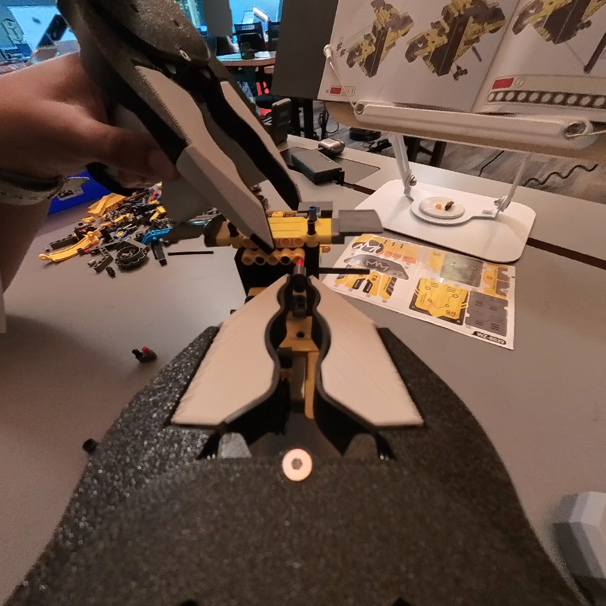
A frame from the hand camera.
Q1. Find the distance between the instruction booklet near (459, 49) and the camera. Measure in millimetres.
A1. That's 223 mm.

Q2. Between the grey table near (491, 377) and the white stand near (475, 229), what's closest to the camera?
A2. The grey table, by the look of it.

Q3. is point (489, 371) behind point (291, 443) depth-wise
A3. Yes

